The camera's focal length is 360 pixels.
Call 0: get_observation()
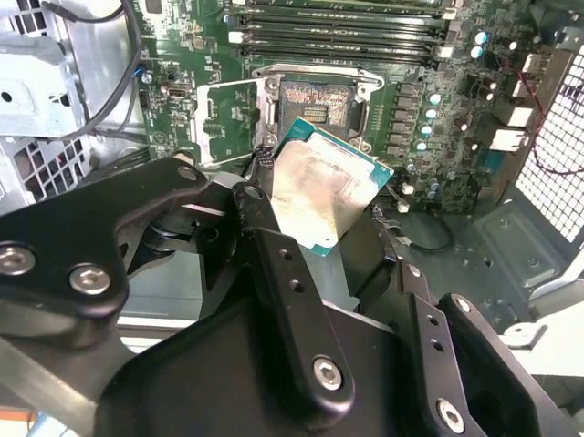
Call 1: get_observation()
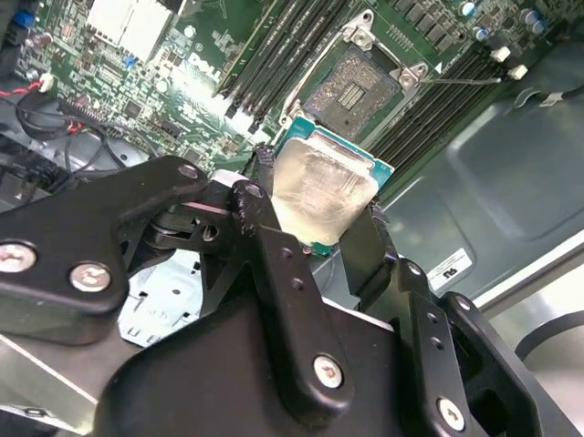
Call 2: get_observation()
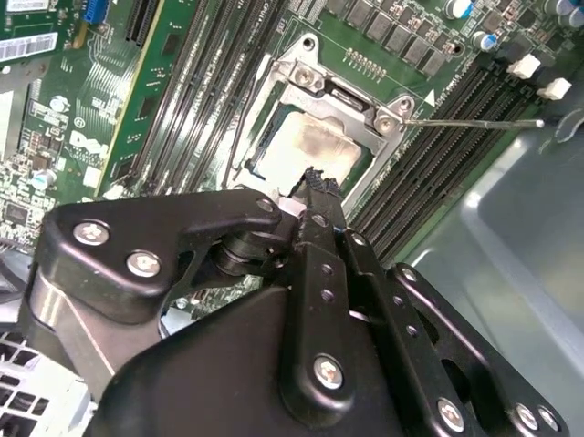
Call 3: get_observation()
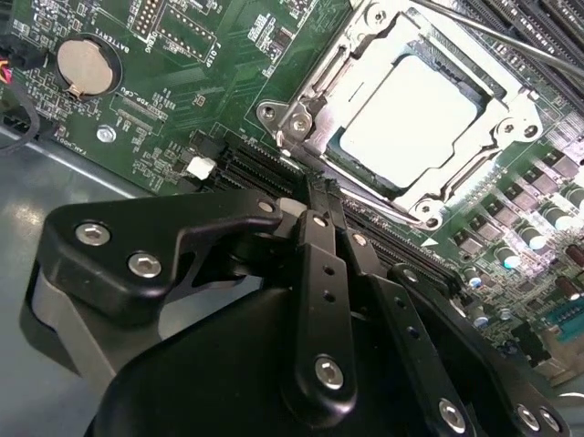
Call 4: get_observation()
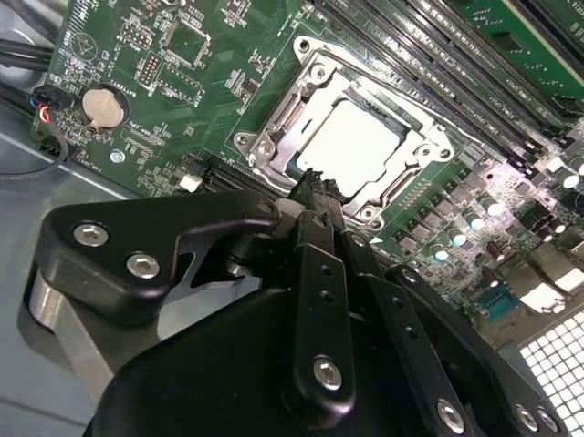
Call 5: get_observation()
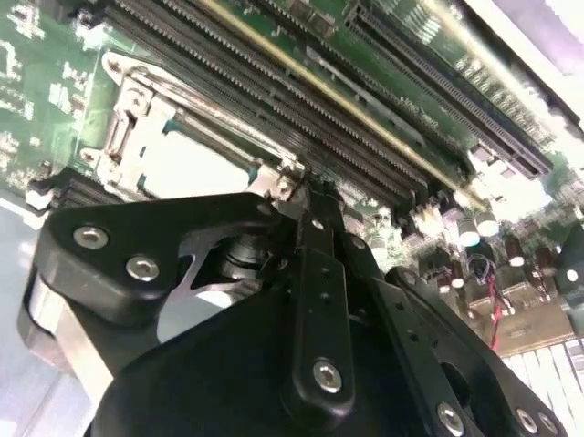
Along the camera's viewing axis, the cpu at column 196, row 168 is 15.6 centimeters out.
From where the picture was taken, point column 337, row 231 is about 12.8 centimeters away.
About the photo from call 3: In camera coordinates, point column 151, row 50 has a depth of 13.4 centimeters.
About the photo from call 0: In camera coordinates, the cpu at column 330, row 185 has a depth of 14.3 centimeters.
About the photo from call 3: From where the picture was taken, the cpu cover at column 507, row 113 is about 14.1 centimeters away.
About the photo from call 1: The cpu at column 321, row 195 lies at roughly 14.6 centimeters from the camera.
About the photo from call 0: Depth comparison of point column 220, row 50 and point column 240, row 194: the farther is point column 220, row 50.
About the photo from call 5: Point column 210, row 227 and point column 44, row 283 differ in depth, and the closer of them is point column 44, row 283.
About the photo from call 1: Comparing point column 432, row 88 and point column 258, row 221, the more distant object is point column 432, row 88.
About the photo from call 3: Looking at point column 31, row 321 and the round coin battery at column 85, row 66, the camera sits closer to point column 31, row 321.
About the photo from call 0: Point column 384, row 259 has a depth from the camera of 12.4 centimeters.
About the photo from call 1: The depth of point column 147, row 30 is 24.6 centimeters.
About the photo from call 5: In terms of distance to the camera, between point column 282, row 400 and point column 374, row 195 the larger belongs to point column 374, row 195.
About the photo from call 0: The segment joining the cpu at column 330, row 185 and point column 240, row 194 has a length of 4.6 centimeters.
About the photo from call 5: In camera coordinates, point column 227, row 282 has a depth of 10.7 centimeters.
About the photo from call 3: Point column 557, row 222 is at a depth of 16.4 centimeters.
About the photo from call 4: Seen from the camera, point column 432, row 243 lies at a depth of 22.7 centimeters.
